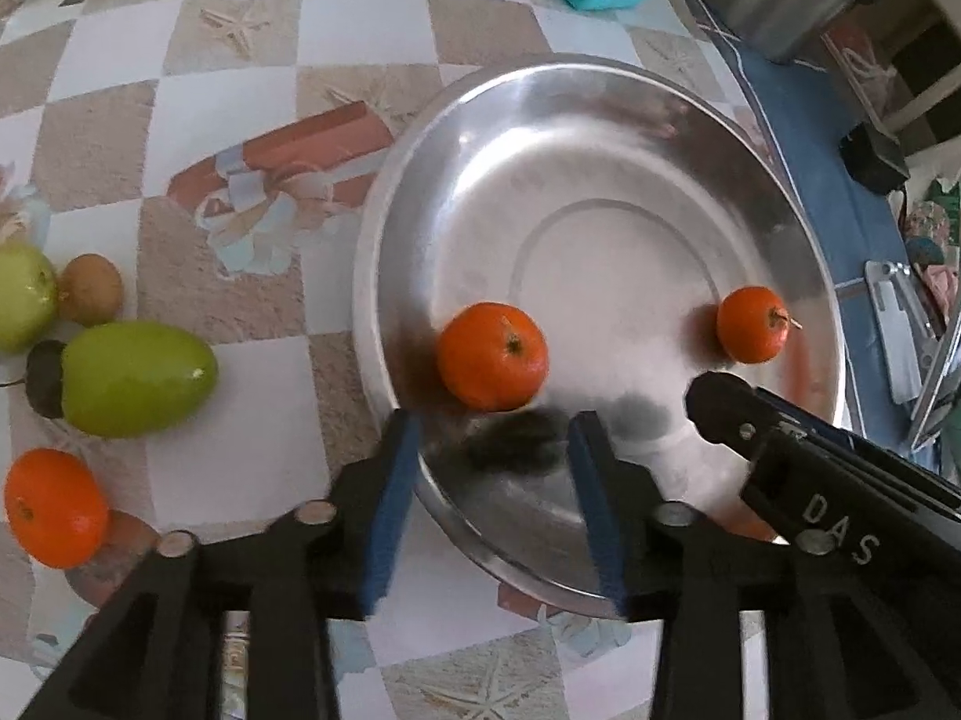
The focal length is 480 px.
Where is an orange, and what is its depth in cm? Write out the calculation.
Position in the image: (491, 353)
Endpoints: (454, 318), (532, 397)
Size in the image = sqrt((532 - 454)**2 + (397 - 318)**2) = 111 px
Actual size ~ 3.6 cm
Distance from the camera = focal length * actual size / size in the image = 480 * 3.6 / 111 = 15.6 cm
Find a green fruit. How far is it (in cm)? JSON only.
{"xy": [135, 378], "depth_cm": 11.1}
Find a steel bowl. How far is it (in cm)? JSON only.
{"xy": [579, 191], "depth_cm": 21.2}
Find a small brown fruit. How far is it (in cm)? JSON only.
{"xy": [91, 290], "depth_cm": 11.9}
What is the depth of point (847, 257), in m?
0.281
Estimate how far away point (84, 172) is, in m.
0.144
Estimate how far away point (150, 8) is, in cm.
17.1
